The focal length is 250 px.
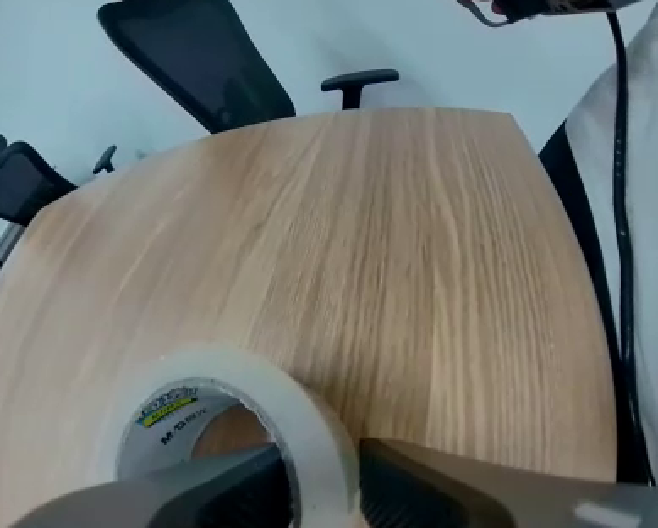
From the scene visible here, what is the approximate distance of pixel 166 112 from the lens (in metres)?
1.007

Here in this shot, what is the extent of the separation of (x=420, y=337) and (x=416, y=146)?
0.180 m

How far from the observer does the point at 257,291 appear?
156mm

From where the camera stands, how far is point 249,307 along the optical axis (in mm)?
150

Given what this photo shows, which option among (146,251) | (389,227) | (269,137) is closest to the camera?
(389,227)

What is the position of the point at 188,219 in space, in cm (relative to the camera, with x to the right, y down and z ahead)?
(-13.3, -4.6, 22.6)

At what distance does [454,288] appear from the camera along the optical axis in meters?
0.132

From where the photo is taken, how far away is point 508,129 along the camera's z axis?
22.4 centimetres

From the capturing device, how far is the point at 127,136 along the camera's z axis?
111.2 centimetres

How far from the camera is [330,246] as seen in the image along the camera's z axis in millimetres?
167

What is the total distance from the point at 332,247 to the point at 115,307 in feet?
0.628

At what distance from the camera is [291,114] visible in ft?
2.334

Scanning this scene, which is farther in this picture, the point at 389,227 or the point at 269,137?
the point at 269,137

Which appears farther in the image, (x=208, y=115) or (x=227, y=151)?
(x=208, y=115)

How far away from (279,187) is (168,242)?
11.4 cm

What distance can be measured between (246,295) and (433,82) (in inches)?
36.92

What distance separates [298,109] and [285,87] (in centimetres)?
9.1

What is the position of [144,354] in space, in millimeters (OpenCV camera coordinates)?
(-127, 58, 143)

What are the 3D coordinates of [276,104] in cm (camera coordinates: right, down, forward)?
(-13.3, -43.0, 63.7)

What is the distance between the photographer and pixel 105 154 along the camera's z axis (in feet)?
3.226

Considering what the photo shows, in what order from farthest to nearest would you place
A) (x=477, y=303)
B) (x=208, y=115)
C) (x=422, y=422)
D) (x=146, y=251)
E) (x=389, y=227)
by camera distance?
(x=208, y=115), (x=146, y=251), (x=389, y=227), (x=477, y=303), (x=422, y=422)

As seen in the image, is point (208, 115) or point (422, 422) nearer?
point (422, 422)

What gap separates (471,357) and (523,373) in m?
0.027
